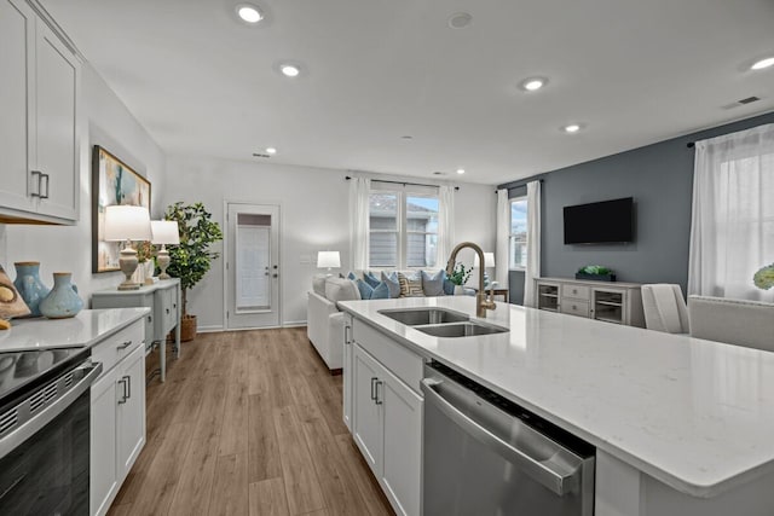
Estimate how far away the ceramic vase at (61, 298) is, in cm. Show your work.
Edge pixels: (61, 272), (61, 318)
Actual span ~ 23.6 cm
Span in pixels = 318 - 272 = 46 px
Focal length ~ 360 px
Depth = focal length * actual span / span in pixels = 360 * 23.6 / 46 = 184.7 cm
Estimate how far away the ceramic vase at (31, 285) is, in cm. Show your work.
Edge pixels: (18, 261), (39, 315)
Actual span ~ 29.2 cm
Span in pixels = sqrt((39 - 18)**2 + (315 - 261)**2) = 58 px
Depth = focal length * actual span / span in pixels = 360 * 29.2 / 58 = 181.2 cm
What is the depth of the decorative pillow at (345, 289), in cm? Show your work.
Edge pixels: (325, 289), (358, 290)
Actual span ~ 33.7 cm
Span in pixels = sqrt((358 - 325)**2 + (290 - 289)**2) = 33 px
Depth = focal length * actual span / span in pixels = 360 * 33.7 / 33 = 367.6 cm
